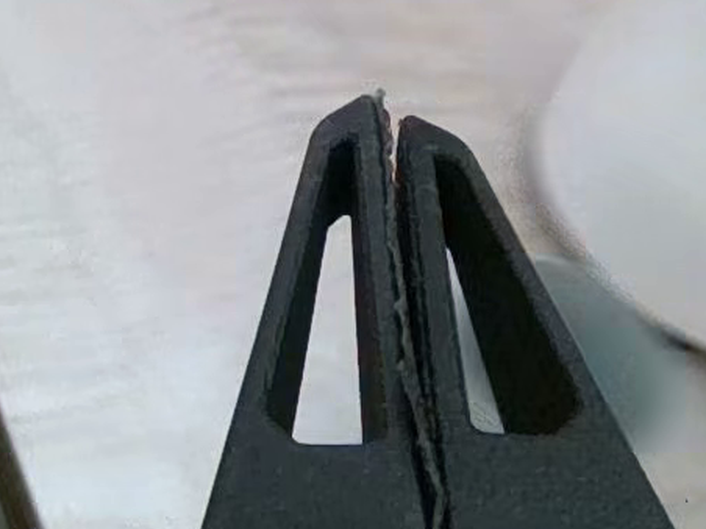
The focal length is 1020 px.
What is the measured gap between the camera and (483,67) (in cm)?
63.0

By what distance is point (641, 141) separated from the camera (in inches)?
18.88

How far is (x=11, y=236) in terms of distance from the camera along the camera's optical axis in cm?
45.0

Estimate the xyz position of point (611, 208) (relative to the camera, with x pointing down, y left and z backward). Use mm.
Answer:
(-29, -125, -504)

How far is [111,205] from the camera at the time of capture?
0.478 meters

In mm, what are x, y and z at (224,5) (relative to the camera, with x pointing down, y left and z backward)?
(-157, 78, -596)

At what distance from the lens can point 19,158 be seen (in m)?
0.479

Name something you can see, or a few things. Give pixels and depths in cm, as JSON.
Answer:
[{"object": "cup", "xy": [622, 370], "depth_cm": 49.7}]

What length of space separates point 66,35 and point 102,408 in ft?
0.764

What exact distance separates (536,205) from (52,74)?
10.64 inches

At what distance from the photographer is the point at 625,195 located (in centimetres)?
49.5

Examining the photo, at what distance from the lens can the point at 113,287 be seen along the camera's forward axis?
1.473 feet

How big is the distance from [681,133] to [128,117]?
0.270 metres

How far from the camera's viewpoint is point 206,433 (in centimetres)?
41.7
